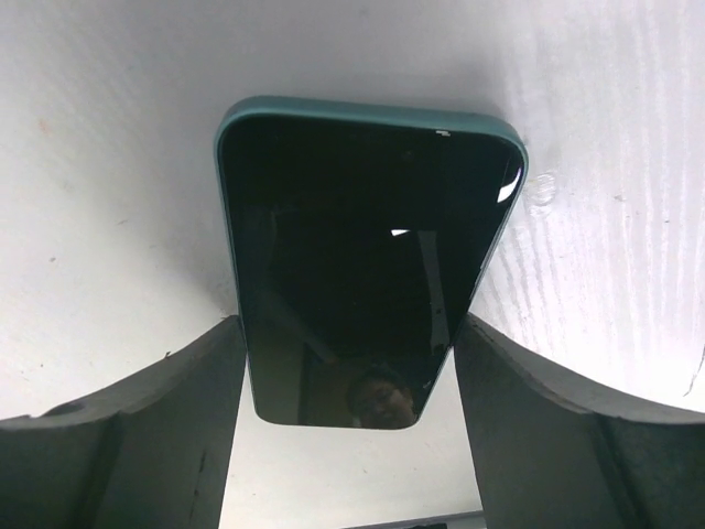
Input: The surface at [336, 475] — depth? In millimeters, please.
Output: That's 242 millimeters.
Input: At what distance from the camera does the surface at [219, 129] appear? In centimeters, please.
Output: It's roughly 9.6 centimeters from the lens.
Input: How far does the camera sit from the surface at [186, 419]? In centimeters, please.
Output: About 9.3 centimeters.
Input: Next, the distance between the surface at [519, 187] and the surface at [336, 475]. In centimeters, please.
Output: They're about 20.1 centimeters apart.
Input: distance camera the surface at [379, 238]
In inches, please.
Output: It's 4.5 inches away.
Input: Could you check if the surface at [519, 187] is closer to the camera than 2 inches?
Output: No
